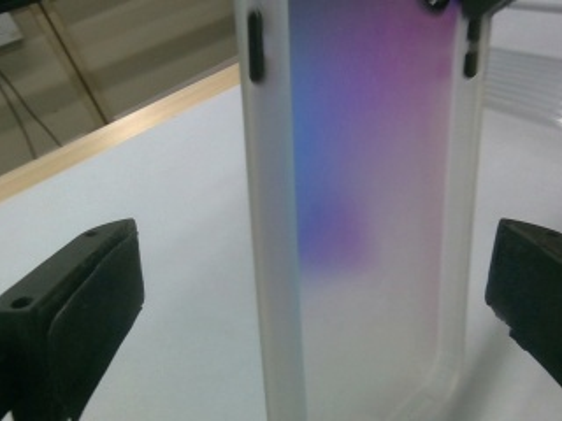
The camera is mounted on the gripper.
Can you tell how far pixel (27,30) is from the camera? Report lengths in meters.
about 1.103 meters

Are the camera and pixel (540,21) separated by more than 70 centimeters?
no

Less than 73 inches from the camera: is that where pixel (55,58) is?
yes

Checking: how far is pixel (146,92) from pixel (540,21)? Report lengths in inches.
about 52.1 inches

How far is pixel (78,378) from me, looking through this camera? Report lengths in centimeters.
about 6.8 centimeters

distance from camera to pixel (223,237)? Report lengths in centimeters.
about 23.3 centimeters

